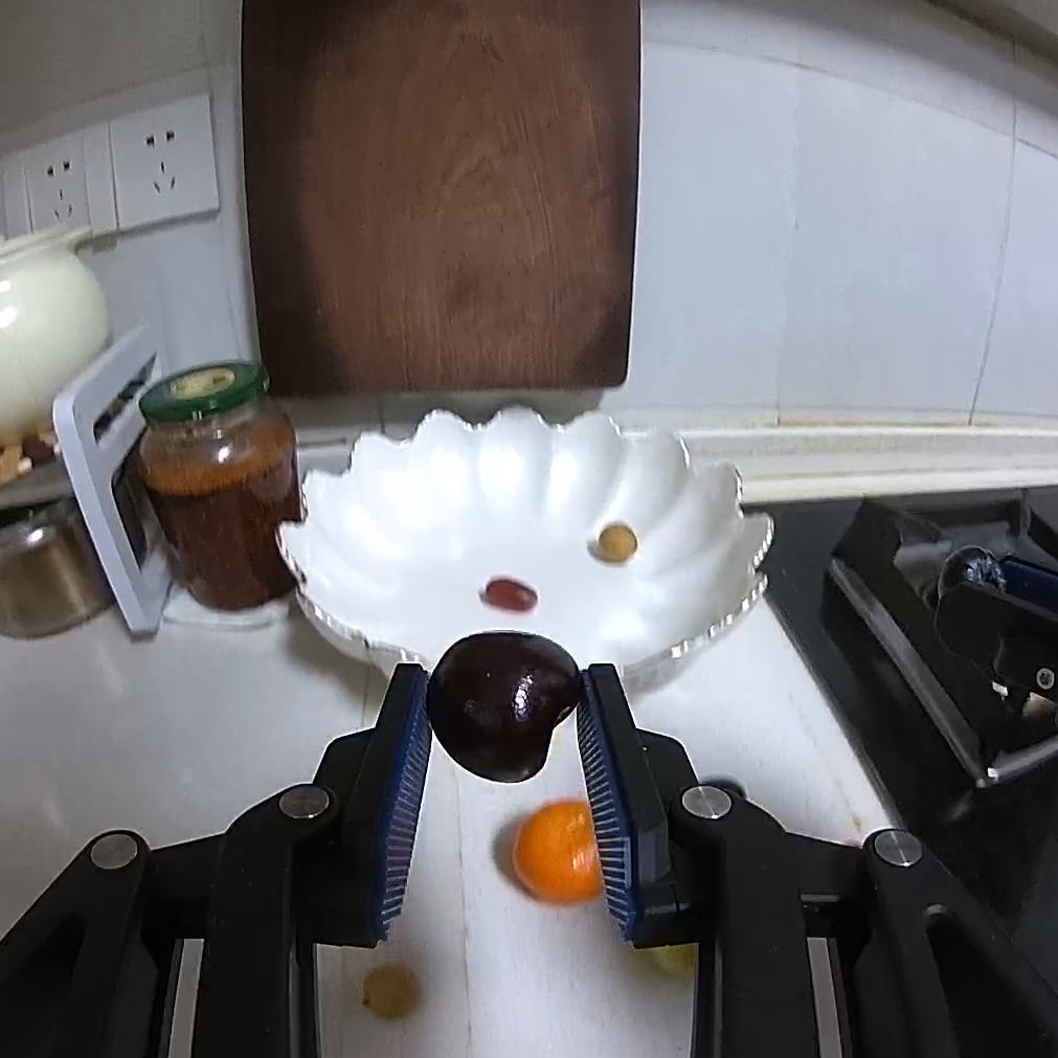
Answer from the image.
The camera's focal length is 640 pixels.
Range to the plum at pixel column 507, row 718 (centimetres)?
approximately 10.9 centimetres
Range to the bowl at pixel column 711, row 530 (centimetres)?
approximately 40.7 centimetres
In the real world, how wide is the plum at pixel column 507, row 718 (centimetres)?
approximately 2.5 centimetres
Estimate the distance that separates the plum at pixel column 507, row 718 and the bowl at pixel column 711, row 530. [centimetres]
approximately 32.9 centimetres
